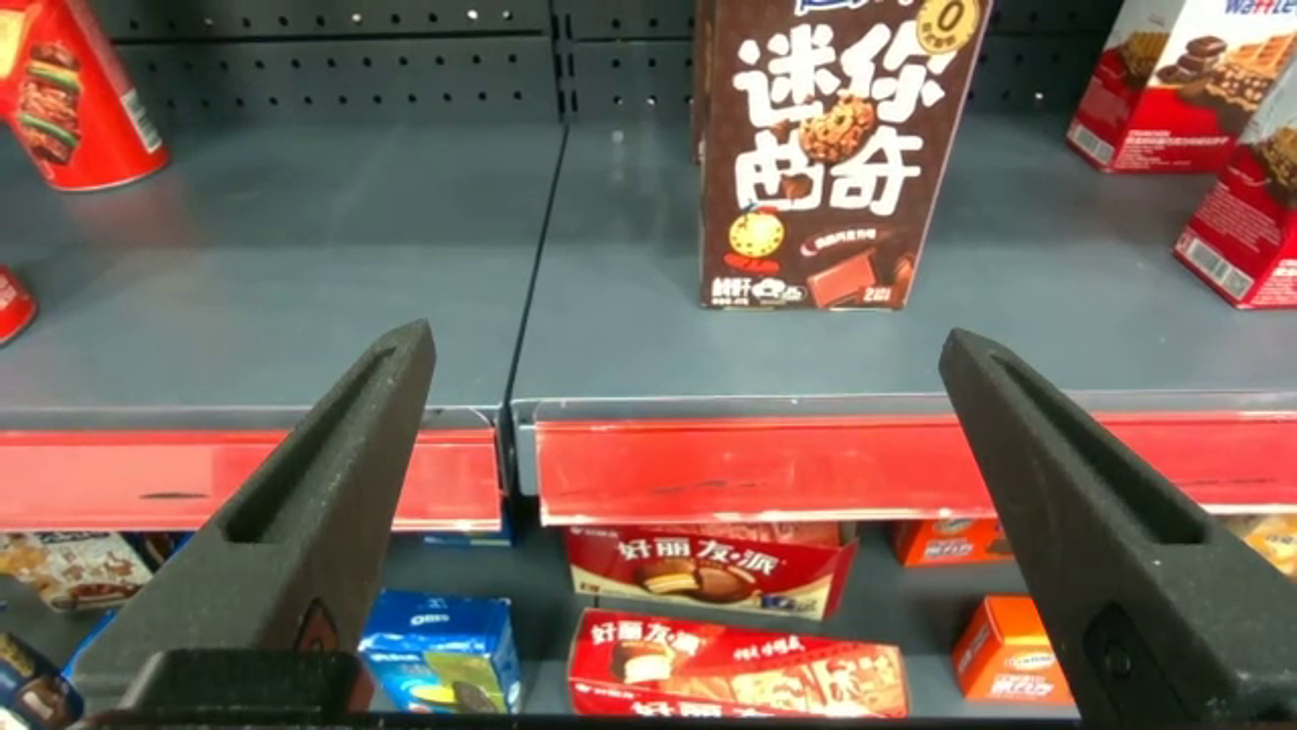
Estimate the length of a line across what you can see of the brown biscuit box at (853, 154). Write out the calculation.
Real size ~ 9.1 cm
Edge pixels: (706, 154), (947, 154)
Apparent size = 947 - 706 = 241 px
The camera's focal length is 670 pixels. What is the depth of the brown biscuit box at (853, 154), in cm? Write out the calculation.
Depth = focal length * real size / apparent size = 670 * 9.1 / 241 = 25.3 cm
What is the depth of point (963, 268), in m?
0.320
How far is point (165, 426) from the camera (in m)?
0.255
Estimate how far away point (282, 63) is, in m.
0.456
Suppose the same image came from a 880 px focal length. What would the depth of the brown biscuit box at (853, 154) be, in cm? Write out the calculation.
Depth = focal length * real size / apparent size = 880 * 9.1 / 241 = 33.2 cm
